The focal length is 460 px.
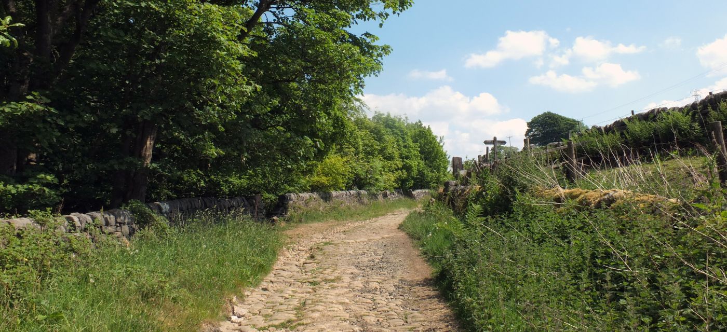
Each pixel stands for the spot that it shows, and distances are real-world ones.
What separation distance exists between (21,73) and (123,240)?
4222 millimetres

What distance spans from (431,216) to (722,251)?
36.1 ft

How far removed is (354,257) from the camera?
1066 cm

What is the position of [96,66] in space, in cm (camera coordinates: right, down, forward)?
(-539, -201, 928)

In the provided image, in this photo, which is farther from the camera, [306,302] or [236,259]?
[236,259]

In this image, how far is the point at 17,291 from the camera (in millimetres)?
4578

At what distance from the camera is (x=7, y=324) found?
4.09 m

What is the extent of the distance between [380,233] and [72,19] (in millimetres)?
10384

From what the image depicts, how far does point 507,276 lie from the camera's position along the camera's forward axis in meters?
5.82

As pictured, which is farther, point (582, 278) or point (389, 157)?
point (389, 157)

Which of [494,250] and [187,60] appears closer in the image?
[494,250]

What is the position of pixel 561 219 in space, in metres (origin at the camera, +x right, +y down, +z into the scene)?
(3.03, 0.81, 7.04)

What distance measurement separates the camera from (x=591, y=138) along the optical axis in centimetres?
1244

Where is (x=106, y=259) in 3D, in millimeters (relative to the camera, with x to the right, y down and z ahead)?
(-3536, 1283, 6336)

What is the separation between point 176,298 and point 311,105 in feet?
28.7

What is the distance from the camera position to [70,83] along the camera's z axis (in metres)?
9.91

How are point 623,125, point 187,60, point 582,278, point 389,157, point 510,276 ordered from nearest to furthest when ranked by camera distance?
point 582,278 → point 510,276 → point 187,60 → point 623,125 → point 389,157

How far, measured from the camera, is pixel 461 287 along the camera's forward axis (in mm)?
6355

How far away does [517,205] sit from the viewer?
9195 millimetres

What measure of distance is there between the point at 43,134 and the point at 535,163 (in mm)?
10017

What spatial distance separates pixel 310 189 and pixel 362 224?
6415 millimetres

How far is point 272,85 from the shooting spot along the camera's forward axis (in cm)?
1384

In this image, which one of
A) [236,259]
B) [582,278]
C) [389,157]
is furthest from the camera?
[389,157]
